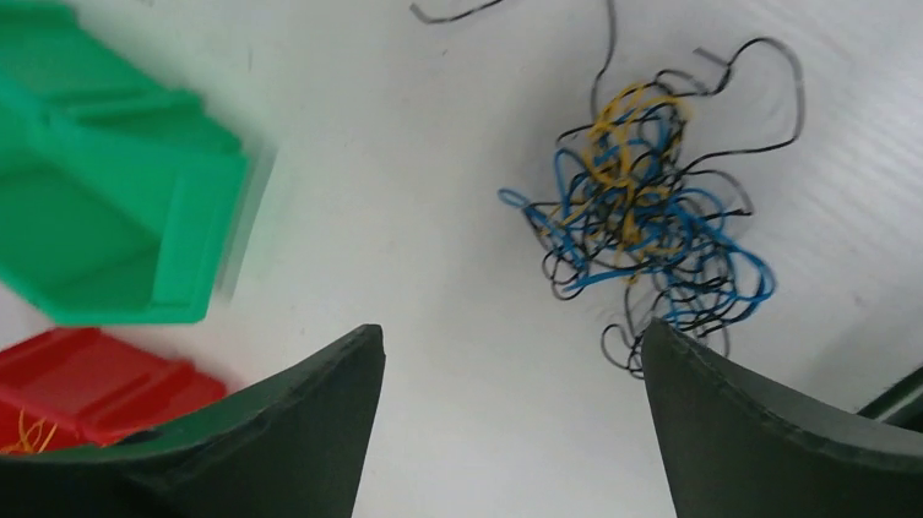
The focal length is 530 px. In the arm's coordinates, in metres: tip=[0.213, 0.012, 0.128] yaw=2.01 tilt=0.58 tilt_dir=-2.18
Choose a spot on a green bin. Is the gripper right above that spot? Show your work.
Green bin: pixel (107, 216)
Spot straight below the gripper: (584, 219)
Gap right in the image ≈ -0.303 m
Gap up in the image ≈ -0.022 m
Image right, in the arm's axes = (cos(yaw), sin(yaw)) = (cos(2.01), sin(2.01)) = (-0.425, 0.905)
Image up, in the arm's axes = (-sin(yaw), cos(yaw)) = (-0.905, -0.425)
Move = gap right * image right + gap up * image up = -0.303 * (-0.425, 0.905) + (-0.022) * (-0.905, -0.425) = (0.149, -0.265) m
Goal = tip + move = (0.213, 0.012) + (0.149, -0.265) = (0.362, -0.253) m
Distance to move = sqrt(0.149^2 + (-0.265)^2) = 0.304 m
Lined up (within 0.02 m)? 0.304 >= 0.02, so no
